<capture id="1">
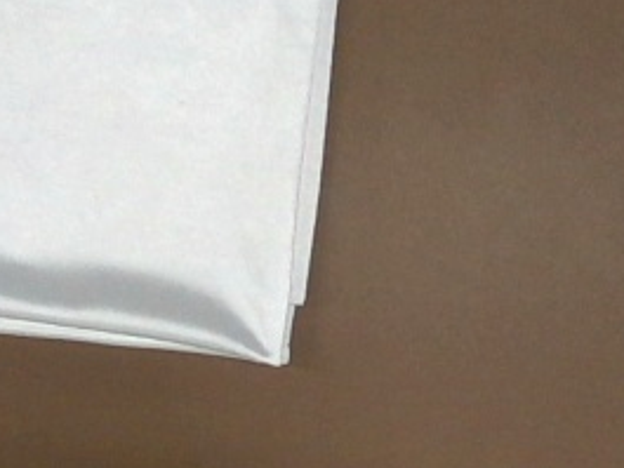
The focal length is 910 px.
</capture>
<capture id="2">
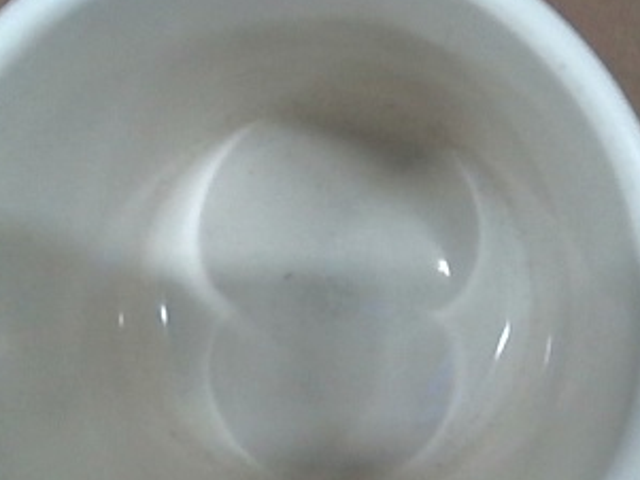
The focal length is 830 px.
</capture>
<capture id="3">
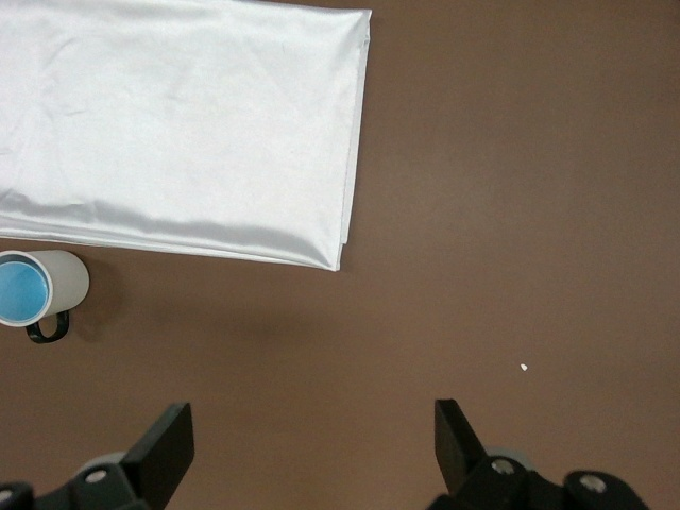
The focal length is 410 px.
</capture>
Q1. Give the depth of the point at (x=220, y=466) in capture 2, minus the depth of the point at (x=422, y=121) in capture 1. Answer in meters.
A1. -0.408 meters

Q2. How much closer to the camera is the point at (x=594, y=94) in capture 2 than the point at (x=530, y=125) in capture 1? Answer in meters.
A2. 0.486 meters

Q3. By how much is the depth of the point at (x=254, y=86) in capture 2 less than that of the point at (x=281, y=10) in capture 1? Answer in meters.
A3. 0.426 meters

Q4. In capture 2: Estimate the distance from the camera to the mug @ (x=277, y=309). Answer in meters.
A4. Roughly 0.180 meters

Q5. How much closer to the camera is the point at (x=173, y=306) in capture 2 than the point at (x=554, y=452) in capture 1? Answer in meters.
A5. 0.391 meters

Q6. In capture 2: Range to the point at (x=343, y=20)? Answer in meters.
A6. Roughly 0.121 meters

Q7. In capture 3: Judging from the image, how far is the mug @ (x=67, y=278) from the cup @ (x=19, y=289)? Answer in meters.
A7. Roughly 0.061 meters

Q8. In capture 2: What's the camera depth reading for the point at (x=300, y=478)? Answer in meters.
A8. Roughly 0.173 meters

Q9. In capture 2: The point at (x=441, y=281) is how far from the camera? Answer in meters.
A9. Roughly 0.175 meters

